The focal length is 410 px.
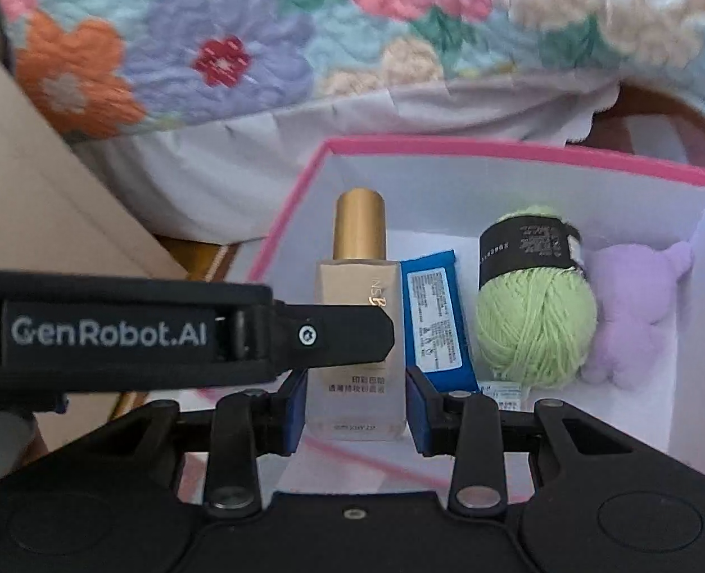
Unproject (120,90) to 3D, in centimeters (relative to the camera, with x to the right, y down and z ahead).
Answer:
(-20.5, -17.3, 30.0)

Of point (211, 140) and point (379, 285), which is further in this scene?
point (211, 140)

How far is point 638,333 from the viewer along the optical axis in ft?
0.732

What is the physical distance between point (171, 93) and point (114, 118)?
0.239 ft

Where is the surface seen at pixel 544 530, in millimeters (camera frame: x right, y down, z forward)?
(27, 34, 47)

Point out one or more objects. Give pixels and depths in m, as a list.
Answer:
- blue snack bar (438,321): 0.286 m
- purple plush toy (635,316): 0.226 m
- green yarn ball (536,327): 0.221 m
- cardboard box (10,164): 0.235 m
- pink-rimmed white box (528,150): 0.237 m
- gold cap (360,225): 0.156 m

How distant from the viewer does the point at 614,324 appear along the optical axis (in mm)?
231

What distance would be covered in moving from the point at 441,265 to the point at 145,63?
0.975 feet

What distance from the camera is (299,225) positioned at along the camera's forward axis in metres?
0.286

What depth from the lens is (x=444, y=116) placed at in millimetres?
313

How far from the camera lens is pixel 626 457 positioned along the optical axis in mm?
60

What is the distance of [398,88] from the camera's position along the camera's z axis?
302 mm

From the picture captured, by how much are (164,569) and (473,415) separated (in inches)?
2.66

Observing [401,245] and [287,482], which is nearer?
[287,482]

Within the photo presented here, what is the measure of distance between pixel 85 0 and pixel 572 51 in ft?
1.182

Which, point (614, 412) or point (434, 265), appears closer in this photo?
point (614, 412)

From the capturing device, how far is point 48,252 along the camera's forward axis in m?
0.283

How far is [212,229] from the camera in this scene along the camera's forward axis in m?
0.417
